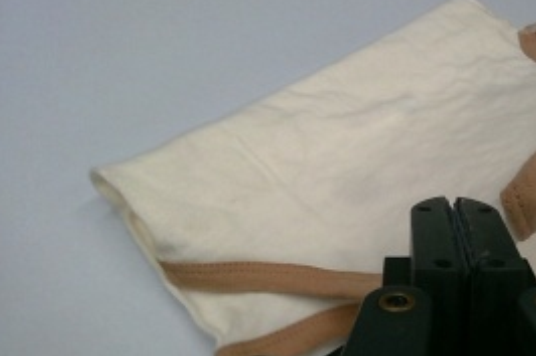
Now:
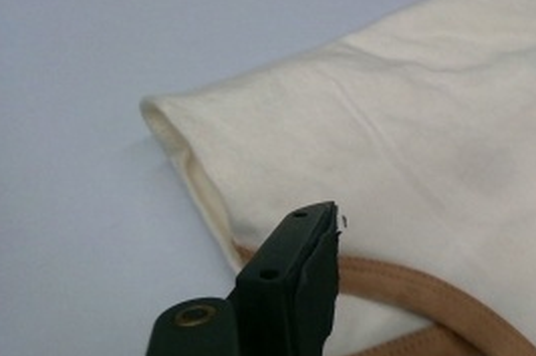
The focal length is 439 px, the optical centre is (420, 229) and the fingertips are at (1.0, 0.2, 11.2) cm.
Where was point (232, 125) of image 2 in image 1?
[154, 176]
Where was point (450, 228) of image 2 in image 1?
[328, 232]
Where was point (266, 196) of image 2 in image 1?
[181, 222]
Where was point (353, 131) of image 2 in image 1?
[252, 173]
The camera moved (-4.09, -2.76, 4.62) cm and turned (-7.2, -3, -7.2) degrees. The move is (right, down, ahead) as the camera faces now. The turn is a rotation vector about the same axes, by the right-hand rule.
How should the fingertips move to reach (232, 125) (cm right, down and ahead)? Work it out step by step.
Match in image 1: (154, 176)
Lens distortion: small
Corrected for the turn = (154, 176) rotated by (7.2, 3, 7.2) degrees = (190, 90)
Disparity in x = 190 - 232 = -42 px
Pixels from centre = 190 - 420 = -230 px
Depth = (focal length * move right - pixels from centre * move ahead) / disparity = (439 * (-4.09) - (-230) * 4.62) / (-42) = (-1795.51 - (-1062.6)) / (-42) = -732.91 / (-42) = 17.5 cm
Right of the camera = (x - centre x) * depth / focal length = (232 - 420) * 17.5 / 439 = -7.5 cm
Down from the camera = (y - centre y) * depth / focal length = (125 - 229) * 17.5 / 439 = -4.1 cm
Offset = (right, down, depth) - fingertips = (-7.5, -4.1, 17.5) - (1.0, 0.2, 11.2) = (-8.5, -4.3, 6.3) cm
Between the fingers? no
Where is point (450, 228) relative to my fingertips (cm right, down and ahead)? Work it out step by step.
Match in image 1: (328, 232)
Lens distortion: small
Corrected for the turn = (328, 232) rotated by (7.2, 3, 7.2) degrees = (355, 167)
Disparity in x = 355 - 450 = -95 px
Pixels from centre = 355 - 420 = -65 px
Depth = (focal length * move right - pixels from centre * move ahead) / disparity = (439 * (-4.09) - (-65) * 4.62) / (-95) = (-1795.51 - (-300.3)) / (-95) = -1495.21 / (-95) = 15.7 cm
Right of the camera = (x - centre x) * depth / focal length = (450 - 420) * 15.7 / 439 = 1.1 cm
Down from the camera = (y - centre y) * depth / focal length = (228 - 229) * 15.7 / 439 = 0.0 cm
Offset = (right, down, depth) - fingertips = (1.1, 0.0, 15.7) - (1.0, 0.2, 11.2) = (0.1, -0.2, 4.5) cm
Between the fingers? no
